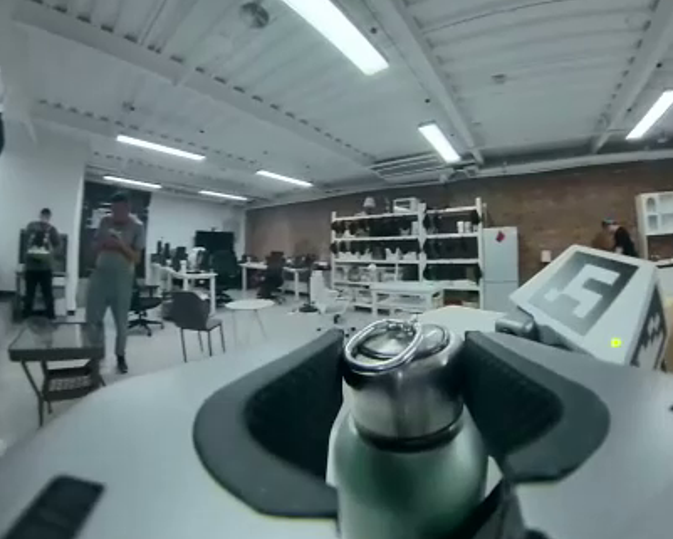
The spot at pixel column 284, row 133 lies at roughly 3.39m from the camera.
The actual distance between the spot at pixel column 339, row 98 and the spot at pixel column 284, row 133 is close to 1.22m.
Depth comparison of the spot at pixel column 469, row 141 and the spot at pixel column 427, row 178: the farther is the spot at pixel column 427, row 178.
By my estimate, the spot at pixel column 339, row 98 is 2.46m from the camera.
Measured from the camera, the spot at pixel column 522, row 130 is 2.58m away.
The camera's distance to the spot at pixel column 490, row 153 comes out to 3.28m.
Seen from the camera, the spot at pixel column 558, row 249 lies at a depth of 2.96m.
